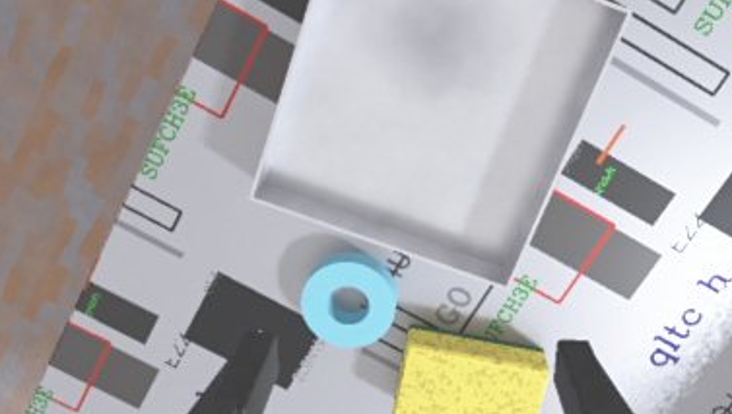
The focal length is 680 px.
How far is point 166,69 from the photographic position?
1.292 meters

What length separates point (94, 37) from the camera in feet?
4.227

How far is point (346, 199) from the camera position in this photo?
499 mm

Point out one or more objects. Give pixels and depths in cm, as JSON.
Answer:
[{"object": "sponge", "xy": [470, 385], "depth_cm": 50.7}, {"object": "tray", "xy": [433, 96], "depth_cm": 46.6}]

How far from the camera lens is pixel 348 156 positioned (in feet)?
1.602
